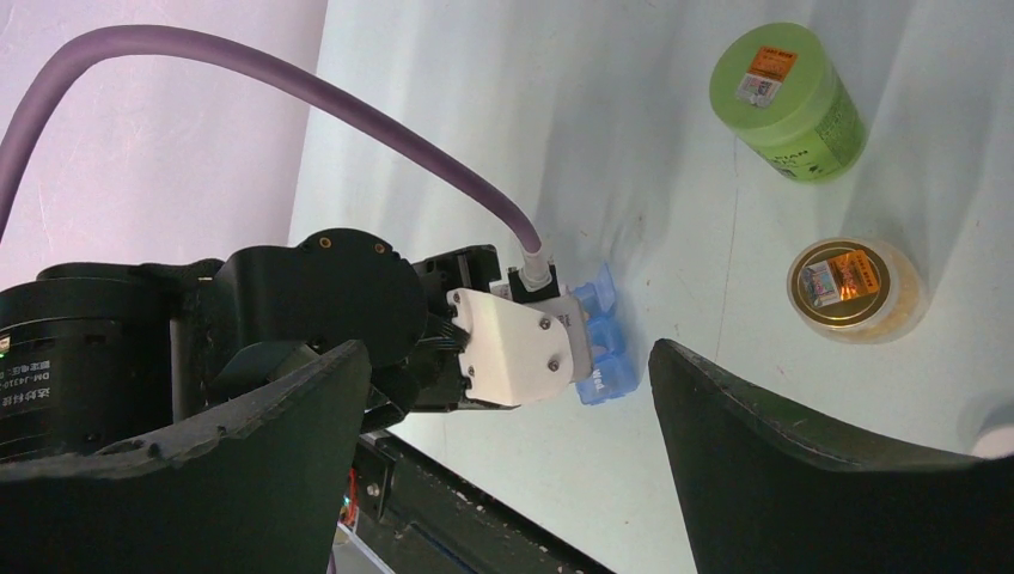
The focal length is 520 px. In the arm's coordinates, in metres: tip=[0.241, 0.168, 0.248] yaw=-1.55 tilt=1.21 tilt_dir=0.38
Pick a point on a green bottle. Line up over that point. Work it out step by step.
Green bottle: pixel (783, 104)
Spot straight below the gripper: (768, 367)
Error right in the picture ≈ 0.049 m
Error up in the picture ≈ 0.111 m
Picture right, in the arm's axes = (cos(yaw), sin(yaw)) = (cos(-1.55), sin(-1.55)) = (0.021, -1.000)
Picture up, in the arm's axes = (-sin(yaw), cos(yaw)) = (1.000, 0.021)
Move = error right · picture right + error up · picture up = 0.049 · (0.021, -1.000) + 0.111 · (1.000, 0.021) = (0.112, -0.047) m
New position = tip + move = (0.241, 0.168) + (0.112, -0.047) = (0.353, 0.121) m
Length of the move = √(0.112² + (-0.047)²) = 0.121 m
Lined up before moving (within 0.02 m)? 0.121 ≥ 0.02, so no
